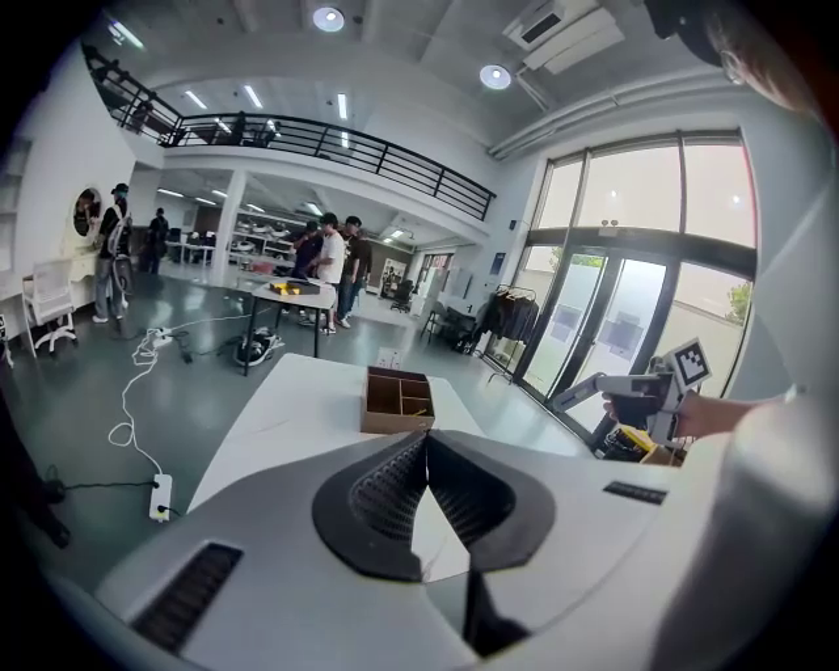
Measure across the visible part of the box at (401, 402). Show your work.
True size: about 21.3 cm
Opposite edges: (363, 398), (433, 406)
Size in pixels = sqrt((433 - 363)^2 + (406 - 398)^2) = 70 px
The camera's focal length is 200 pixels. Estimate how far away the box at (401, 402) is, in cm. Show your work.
Depth = focal length * true size / size in pixels = 200 * 21.3 / 70 = 60.9 cm
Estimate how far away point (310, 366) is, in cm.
67.4
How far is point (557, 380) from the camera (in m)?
2.489
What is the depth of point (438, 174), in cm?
354.0
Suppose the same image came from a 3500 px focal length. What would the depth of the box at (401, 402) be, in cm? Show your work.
Depth = focal length * true size / size in pixels = 3500 * 21.3 / 70 = 1065.0 cm
